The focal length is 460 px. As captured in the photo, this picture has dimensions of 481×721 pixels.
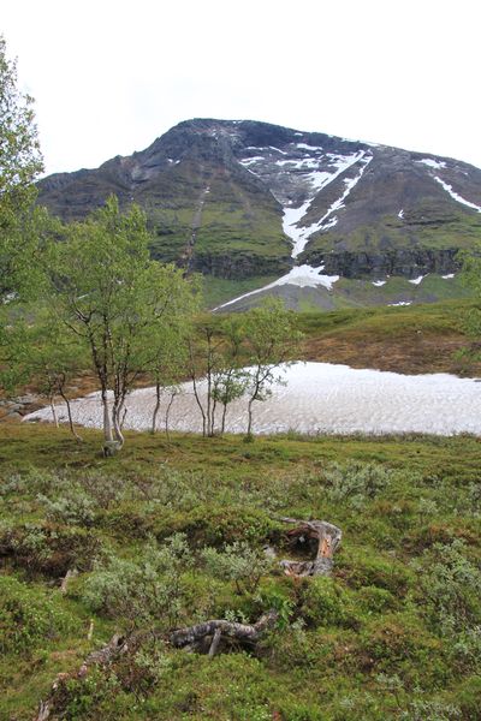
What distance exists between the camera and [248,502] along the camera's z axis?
1752 centimetres

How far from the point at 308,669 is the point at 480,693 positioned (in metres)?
2.68

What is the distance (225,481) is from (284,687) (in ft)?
49.9

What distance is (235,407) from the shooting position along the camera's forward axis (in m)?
53.4

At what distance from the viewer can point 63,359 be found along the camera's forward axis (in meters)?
32.3

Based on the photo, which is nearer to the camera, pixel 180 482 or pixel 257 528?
pixel 257 528

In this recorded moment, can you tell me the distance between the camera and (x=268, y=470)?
26094 mm

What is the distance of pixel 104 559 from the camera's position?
482 inches

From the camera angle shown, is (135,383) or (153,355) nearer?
(153,355)

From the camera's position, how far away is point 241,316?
125 feet

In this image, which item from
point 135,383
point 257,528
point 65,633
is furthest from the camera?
point 135,383

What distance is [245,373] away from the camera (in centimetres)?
3938

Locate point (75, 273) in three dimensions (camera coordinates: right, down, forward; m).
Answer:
(-9.77, -5.15, 27.16)

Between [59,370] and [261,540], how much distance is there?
2511 cm

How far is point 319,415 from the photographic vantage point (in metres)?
47.0

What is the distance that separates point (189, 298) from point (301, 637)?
93.7 feet

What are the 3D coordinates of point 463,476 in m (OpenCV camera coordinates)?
(10.44, 5.43, 21.50)

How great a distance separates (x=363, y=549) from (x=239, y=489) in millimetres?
7905

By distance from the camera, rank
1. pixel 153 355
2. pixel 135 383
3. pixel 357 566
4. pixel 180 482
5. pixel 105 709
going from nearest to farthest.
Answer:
pixel 105 709 → pixel 357 566 → pixel 180 482 → pixel 153 355 → pixel 135 383

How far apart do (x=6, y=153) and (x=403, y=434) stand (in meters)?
33.7

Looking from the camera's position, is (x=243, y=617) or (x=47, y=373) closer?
(x=243, y=617)

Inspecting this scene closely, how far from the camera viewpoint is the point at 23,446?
1351 inches

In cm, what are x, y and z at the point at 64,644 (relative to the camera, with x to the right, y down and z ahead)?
(-318, 514, 830)
